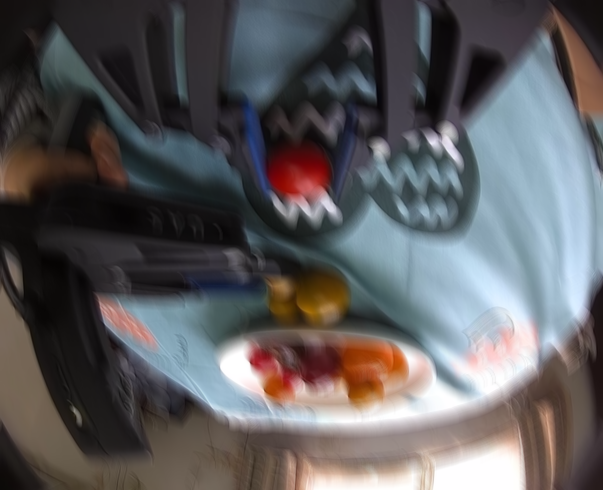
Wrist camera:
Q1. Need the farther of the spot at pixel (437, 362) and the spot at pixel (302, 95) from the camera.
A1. The spot at pixel (437, 362)

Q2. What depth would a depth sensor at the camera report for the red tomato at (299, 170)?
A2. 103 millimetres

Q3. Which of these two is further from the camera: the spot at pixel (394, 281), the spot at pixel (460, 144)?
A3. The spot at pixel (394, 281)

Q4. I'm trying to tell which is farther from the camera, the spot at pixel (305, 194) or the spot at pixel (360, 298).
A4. The spot at pixel (360, 298)

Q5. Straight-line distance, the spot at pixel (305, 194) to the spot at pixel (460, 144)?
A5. 96 millimetres

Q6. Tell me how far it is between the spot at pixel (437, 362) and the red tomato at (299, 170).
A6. 273 millimetres

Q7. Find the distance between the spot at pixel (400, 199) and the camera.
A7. 129 millimetres

